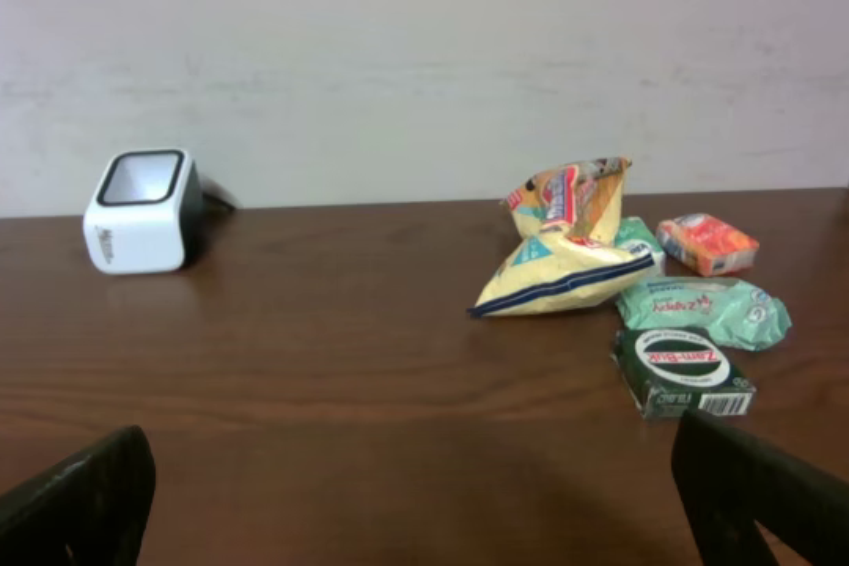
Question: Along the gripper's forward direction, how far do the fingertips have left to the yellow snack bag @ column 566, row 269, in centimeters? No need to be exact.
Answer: Approx. 27 cm

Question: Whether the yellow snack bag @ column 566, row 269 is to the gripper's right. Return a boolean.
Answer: True

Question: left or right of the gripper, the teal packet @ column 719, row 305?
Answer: Right

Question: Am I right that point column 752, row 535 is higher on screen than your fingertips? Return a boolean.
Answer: False

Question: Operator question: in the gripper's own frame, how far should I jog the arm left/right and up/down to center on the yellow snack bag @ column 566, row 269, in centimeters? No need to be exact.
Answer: Right by 12 cm / down by 8 cm

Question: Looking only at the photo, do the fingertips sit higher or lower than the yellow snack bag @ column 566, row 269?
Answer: Lower

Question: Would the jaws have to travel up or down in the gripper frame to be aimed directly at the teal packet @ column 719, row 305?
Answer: Down

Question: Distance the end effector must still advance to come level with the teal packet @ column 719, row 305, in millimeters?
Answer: Approx. 259 mm

